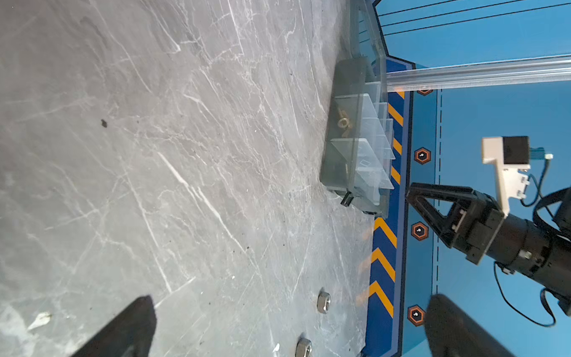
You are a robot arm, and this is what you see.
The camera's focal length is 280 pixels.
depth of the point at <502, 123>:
71.7 cm
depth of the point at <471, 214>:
33.6 cm
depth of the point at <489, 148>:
33.5 cm
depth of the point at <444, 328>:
9.6 cm
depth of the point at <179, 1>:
18.1 cm
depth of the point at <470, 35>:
63.2 cm
